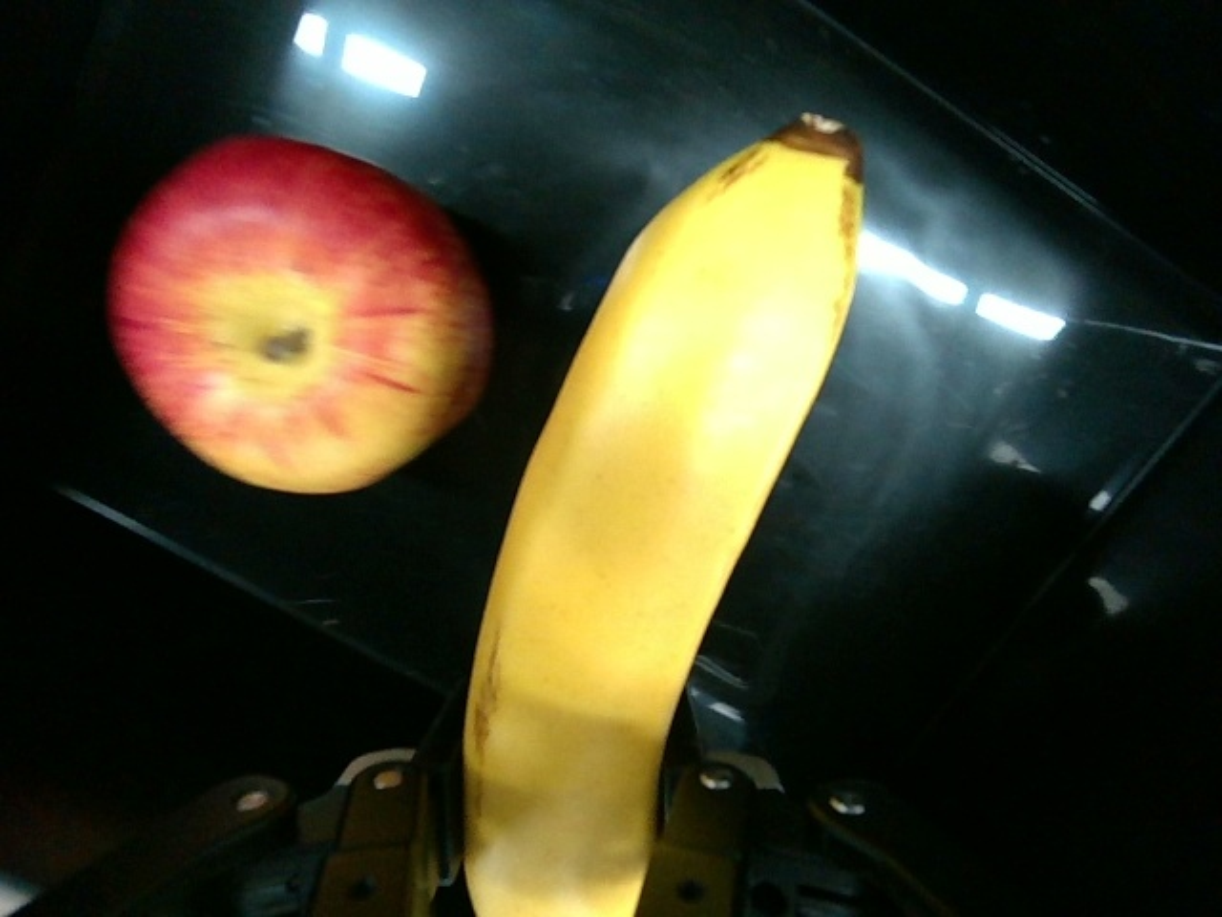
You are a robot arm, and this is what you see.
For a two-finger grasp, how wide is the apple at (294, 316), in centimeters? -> The physical width of the apple at (294, 316) comes out to 6.9 centimeters.
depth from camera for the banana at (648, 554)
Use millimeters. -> In camera coordinates, the banana at (648, 554) has a depth of 111 millimeters.
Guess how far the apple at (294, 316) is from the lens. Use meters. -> The estimated depth of the apple at (294, 316) from the camera is 0.135 meters.
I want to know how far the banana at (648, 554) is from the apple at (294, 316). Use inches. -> As the crow flies, the banana at (648, 554) to the apple at (294, 316) is 3.1 inches.
